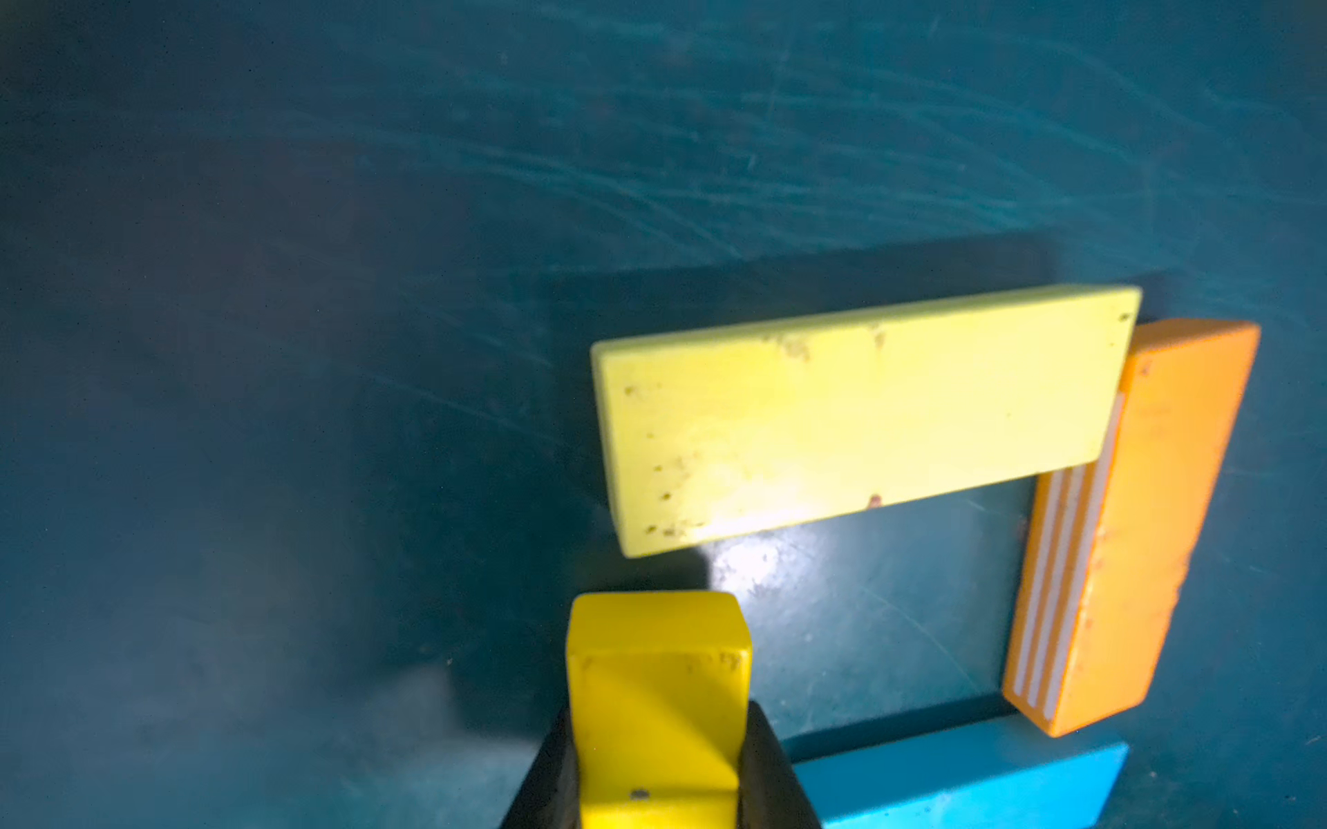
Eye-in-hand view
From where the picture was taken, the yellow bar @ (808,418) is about 70 mm away.
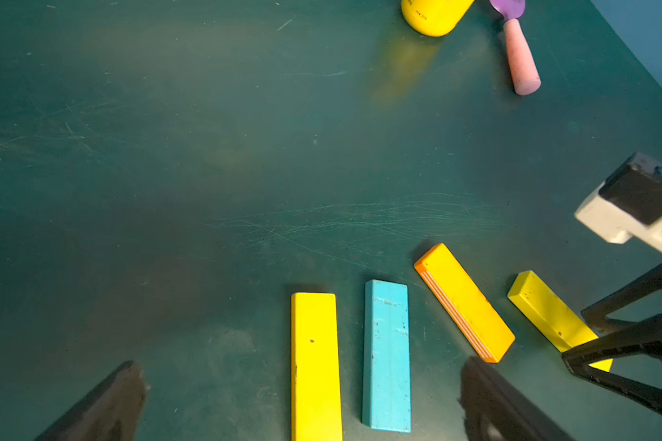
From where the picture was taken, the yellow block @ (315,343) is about 209 mm away.
